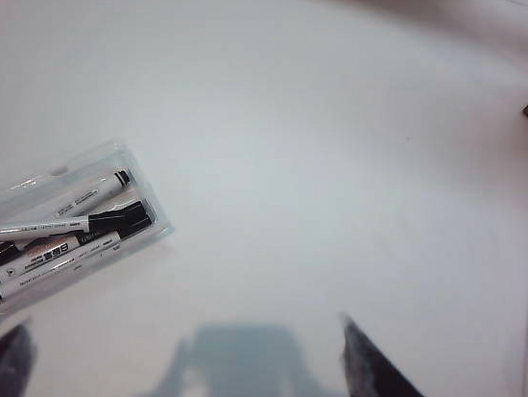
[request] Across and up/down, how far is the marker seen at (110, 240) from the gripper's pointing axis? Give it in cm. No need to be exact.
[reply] 10 to the left; 18 down
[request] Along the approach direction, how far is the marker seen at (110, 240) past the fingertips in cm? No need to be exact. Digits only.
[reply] 23
